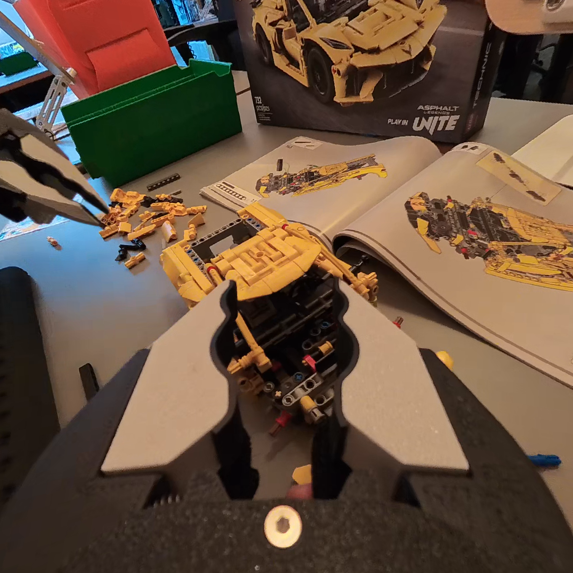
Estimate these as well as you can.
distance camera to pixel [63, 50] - 34 in
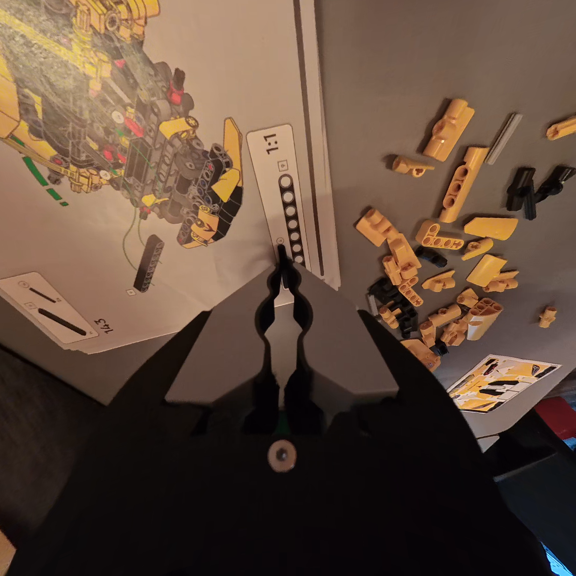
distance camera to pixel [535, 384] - 13 in
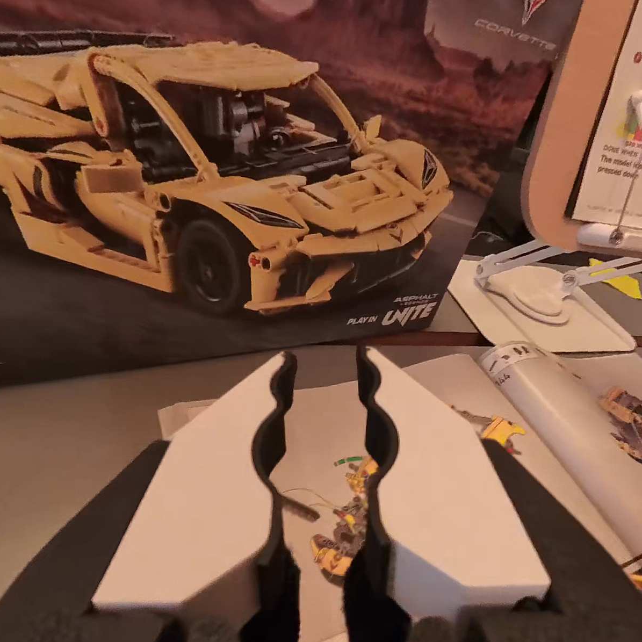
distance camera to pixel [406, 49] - 10 in
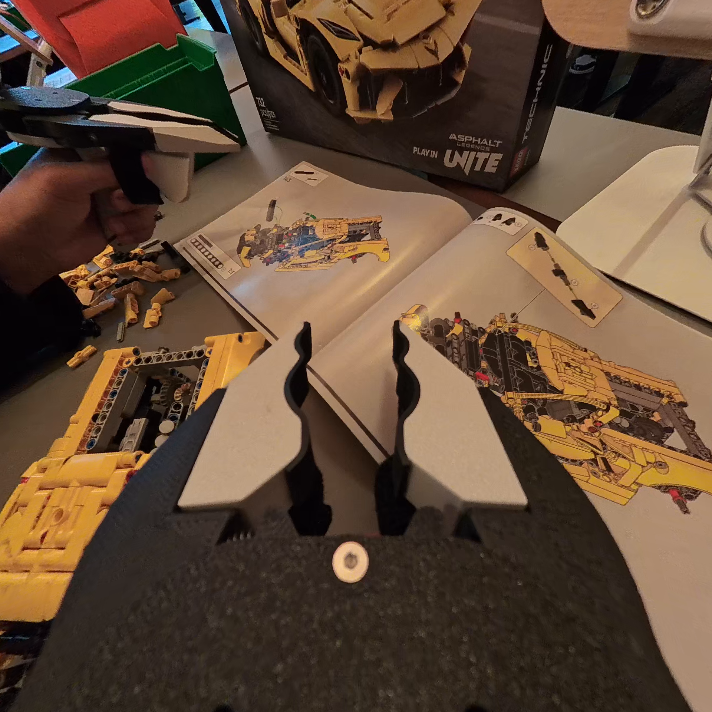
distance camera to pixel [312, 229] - 12 in
